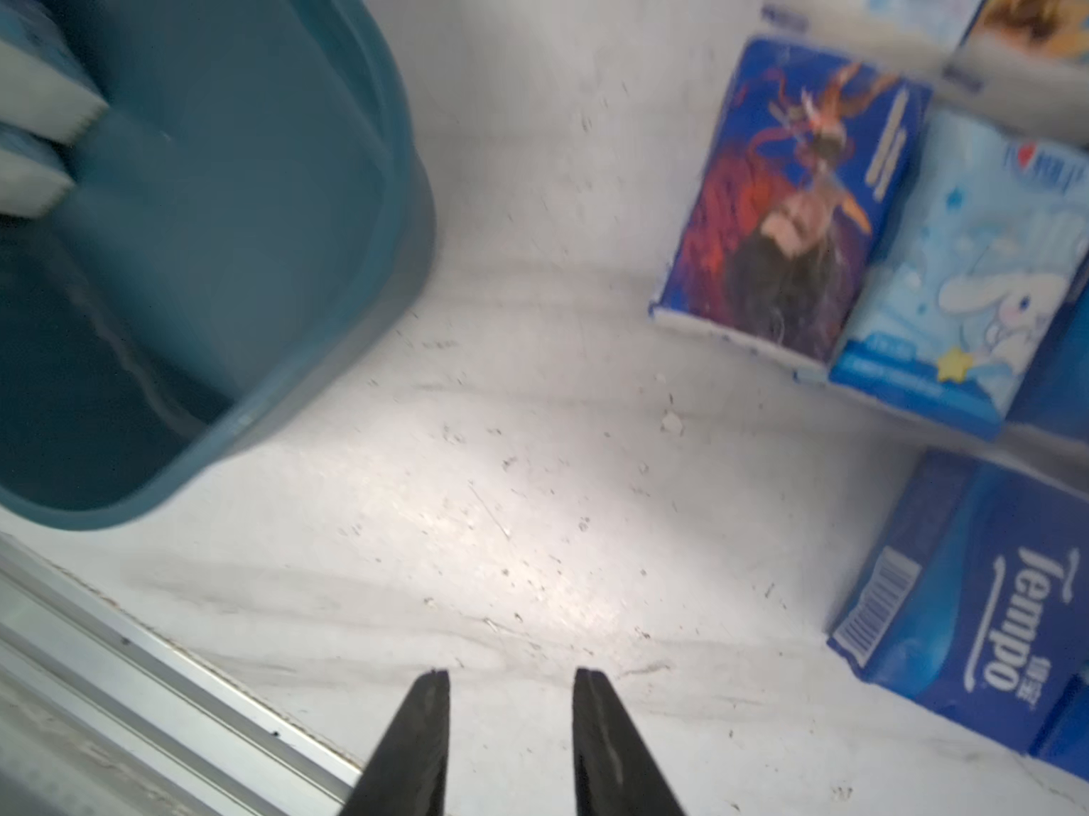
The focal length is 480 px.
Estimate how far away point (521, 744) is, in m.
0.195
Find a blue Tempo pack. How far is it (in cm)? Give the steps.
Pixel: (1005, 566)
Opposite edges: (934, 712), (1048, 483)
Size in pixels = sqrt((1048 - 934)^2 + (712 - 483)^2) = 256 px
Actual size: about 7.0 cm
Depth = focal length * actual size / size in pixels = 480 * 7.0 / 256 = 13.1 cm
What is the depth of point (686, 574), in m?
0.179
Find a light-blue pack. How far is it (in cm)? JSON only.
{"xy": [1005, 205], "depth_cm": 12.6}
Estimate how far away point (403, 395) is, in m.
0.185
